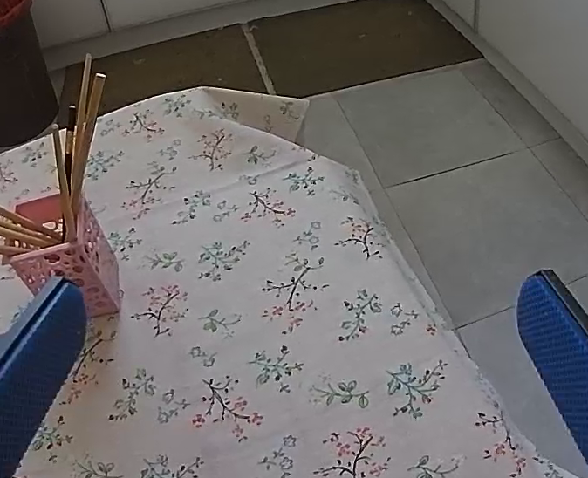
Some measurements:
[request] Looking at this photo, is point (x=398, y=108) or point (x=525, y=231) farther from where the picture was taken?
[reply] Point (x=398, y=108)
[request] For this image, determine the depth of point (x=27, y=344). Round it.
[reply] 9 centimetres
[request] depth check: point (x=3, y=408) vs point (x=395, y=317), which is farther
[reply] Point (x=395, y=317)
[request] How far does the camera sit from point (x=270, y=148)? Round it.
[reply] 61 centimetres
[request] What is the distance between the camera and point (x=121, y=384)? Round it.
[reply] 43 centimetres
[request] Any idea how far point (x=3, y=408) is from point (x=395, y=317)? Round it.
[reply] 39 centimetres
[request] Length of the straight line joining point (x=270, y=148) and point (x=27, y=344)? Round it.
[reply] 53 centimetres
